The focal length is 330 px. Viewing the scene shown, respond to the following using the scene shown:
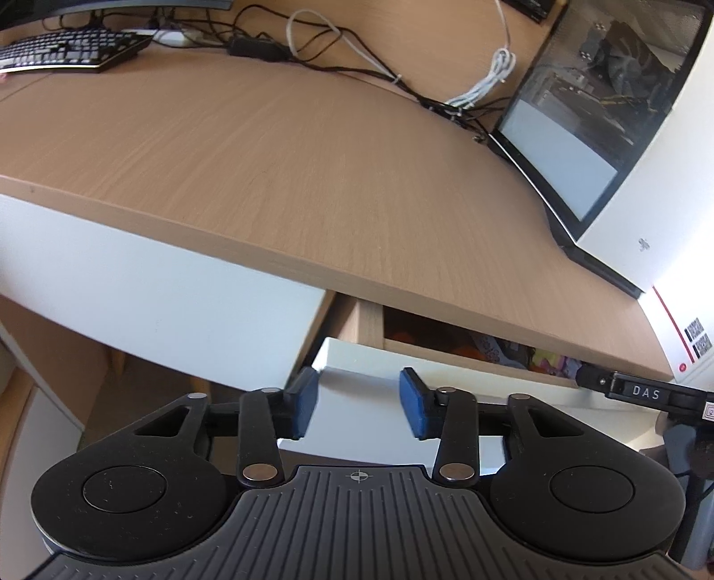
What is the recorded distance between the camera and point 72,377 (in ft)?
1.776

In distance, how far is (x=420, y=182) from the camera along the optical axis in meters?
0.300

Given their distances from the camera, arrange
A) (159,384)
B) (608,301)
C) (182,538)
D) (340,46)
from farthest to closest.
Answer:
(159,384) > (340,46) > (608,301) > (182,538)

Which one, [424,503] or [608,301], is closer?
[424,503]

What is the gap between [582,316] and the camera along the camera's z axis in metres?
0.265

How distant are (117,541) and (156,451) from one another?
2.7 centimetres

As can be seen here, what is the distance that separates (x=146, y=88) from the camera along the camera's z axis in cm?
25.9

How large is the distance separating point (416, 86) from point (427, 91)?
0.085 feet

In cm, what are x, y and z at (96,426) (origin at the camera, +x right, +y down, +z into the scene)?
(-68.1, 33.1, 64.5)

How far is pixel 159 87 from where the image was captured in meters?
0.268

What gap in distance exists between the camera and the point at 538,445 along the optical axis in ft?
0.215

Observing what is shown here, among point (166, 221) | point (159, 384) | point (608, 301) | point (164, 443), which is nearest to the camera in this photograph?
point (164, 443)

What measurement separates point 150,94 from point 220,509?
373 millimetres

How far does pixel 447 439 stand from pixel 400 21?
670 millimetres

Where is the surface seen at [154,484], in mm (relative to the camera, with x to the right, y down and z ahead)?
(-40, 37, 51)

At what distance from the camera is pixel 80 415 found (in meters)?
0.593

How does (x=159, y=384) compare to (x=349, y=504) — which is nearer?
(x=349, y=504)

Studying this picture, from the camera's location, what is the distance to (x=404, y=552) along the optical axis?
42 millimetres

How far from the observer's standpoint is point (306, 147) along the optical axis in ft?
0.872

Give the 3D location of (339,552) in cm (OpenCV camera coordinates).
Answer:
(-0.2, 3.9, 4.2)

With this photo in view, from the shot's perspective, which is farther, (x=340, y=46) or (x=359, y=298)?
(x=340, y=46)

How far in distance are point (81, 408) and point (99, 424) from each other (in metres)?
0.085

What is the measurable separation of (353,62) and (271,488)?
26.59 inches
